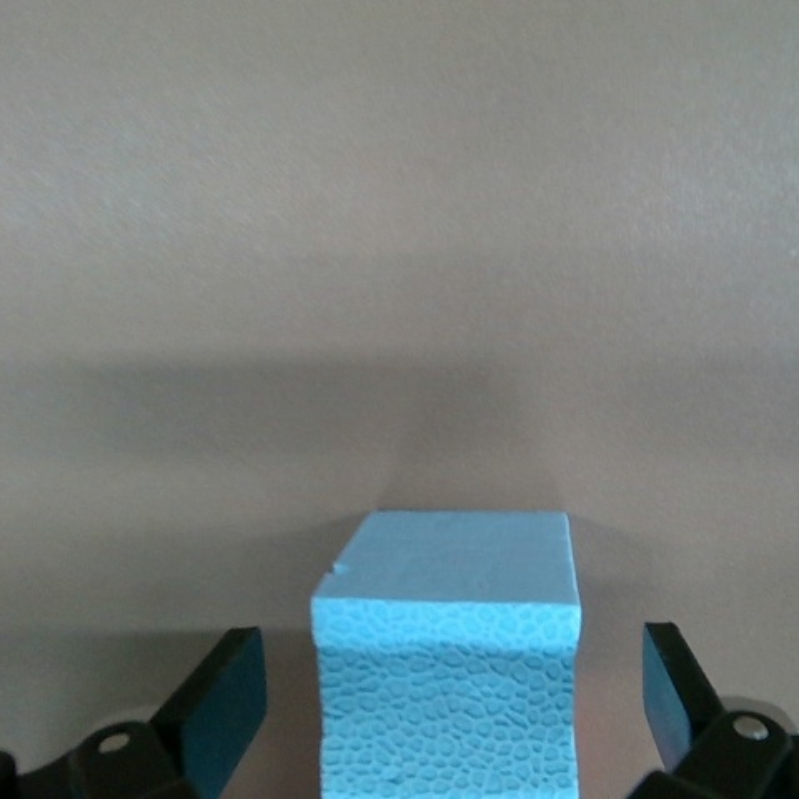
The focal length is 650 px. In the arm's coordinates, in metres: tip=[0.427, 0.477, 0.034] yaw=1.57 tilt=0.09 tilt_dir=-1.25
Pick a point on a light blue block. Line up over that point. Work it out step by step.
Light blue block: at (448, 668)
Spot straight below the gripper: (454, 636)
Offset right in the image ≈ 0.002 m
Offset up in the image ≈ 0.006 m (measured parallel to the ground, though from here the point appears below the landing spot)
Image right, in the arm's axes = (cos(yaw), sin(yaw)) = (cos(1.57), sin(1.57)) = (0.001, 1.000)
Image up, in the arm's axes = (-sin(yaw), cos(yaw)) = (-1.000, 0.001)
Move = offset right * image right + offset up * image up = 0.002 * (0.001, 1.000) + 0.006 * (-1.000, 0.001) = (-0.006, 0.002) m
Target = tip + move = (0.427, 0.477) + (-0.006, 0.002) = (0.421, 0.479) m
Distance to move = sqrt((-0.006)^2 + 0.002^2) = 0.006 m
Lined up to begin with (within 0.02 m)? 0.006 < 0.02, so yes
